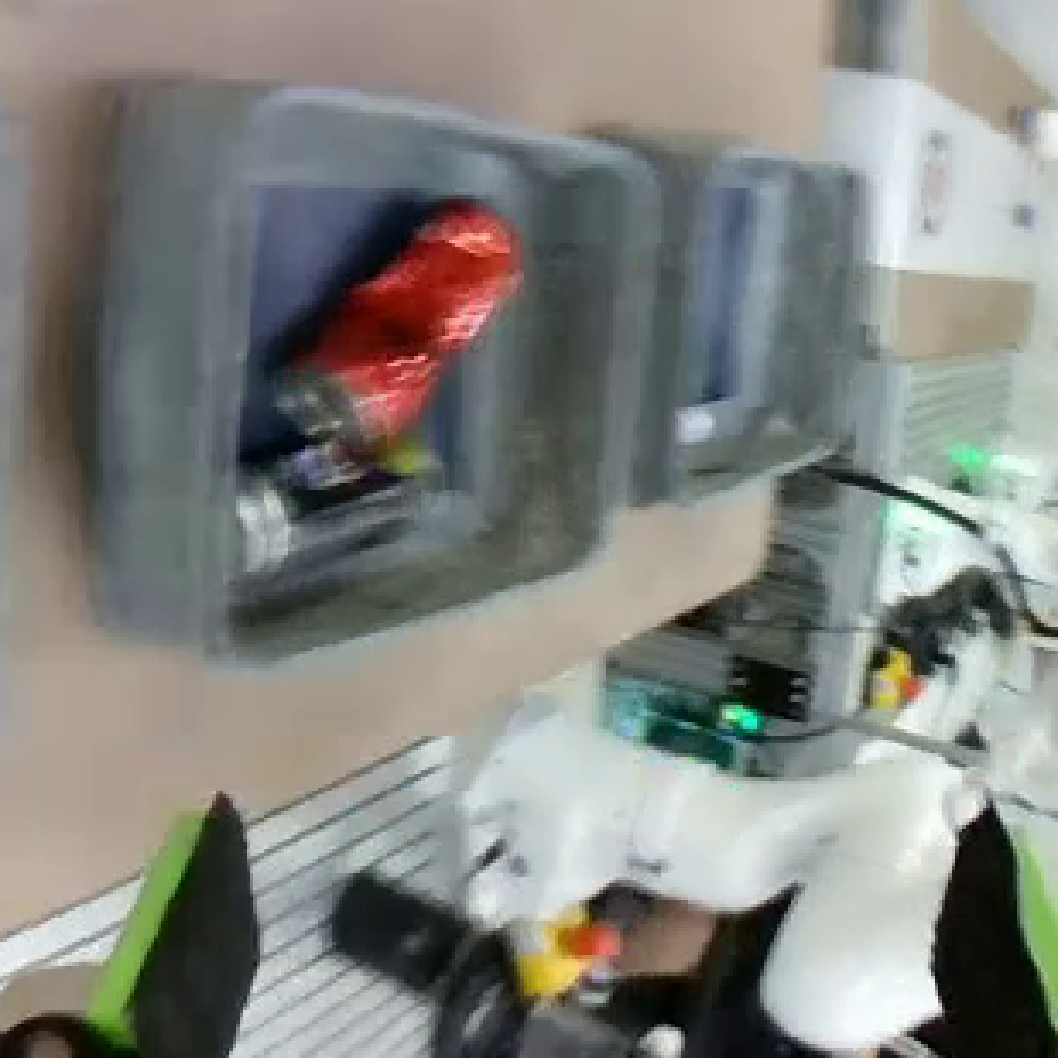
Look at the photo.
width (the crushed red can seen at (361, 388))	5 centimetres
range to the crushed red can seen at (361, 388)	51 centimetres
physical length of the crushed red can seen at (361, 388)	14 centimetres
